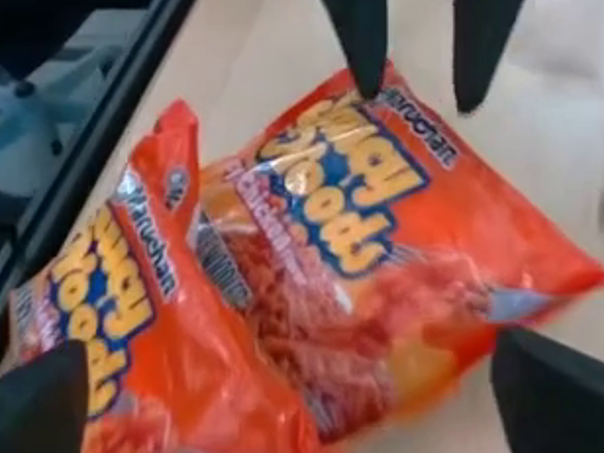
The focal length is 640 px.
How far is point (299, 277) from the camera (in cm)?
20.9

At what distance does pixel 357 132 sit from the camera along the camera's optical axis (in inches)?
8.92

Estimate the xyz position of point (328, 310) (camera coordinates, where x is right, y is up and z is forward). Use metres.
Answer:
(0.008, -0.027, 0.200)

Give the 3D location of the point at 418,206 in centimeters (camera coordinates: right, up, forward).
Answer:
(3.6, 0.6, 20.6)

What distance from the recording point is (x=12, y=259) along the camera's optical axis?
0.276 meters

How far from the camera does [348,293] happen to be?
20.1 centimetres

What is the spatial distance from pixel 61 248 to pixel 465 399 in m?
0.191

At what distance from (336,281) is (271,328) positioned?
0.084 feet

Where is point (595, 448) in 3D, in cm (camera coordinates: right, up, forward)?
(3.8, -2.9, 8.5)

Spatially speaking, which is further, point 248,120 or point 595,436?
point 248,120

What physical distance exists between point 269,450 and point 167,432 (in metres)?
0.026

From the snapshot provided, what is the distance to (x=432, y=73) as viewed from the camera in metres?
0.327

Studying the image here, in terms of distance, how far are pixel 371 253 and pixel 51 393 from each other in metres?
0.134

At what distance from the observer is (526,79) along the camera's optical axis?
31.6 centimetres

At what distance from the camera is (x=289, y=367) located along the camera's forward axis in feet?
0.655

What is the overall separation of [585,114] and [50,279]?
0.236 meters

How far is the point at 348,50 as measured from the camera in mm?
196

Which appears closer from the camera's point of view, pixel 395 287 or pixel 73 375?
pixel 73 375

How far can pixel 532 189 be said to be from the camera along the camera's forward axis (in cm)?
27.3

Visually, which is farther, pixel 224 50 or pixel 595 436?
pixel 224 50

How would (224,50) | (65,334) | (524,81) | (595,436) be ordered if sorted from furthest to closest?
(224,50), (524,81), (65,334), (595,436)

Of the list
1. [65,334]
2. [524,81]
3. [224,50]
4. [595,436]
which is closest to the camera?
[595,436]

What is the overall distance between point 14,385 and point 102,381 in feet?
0.325
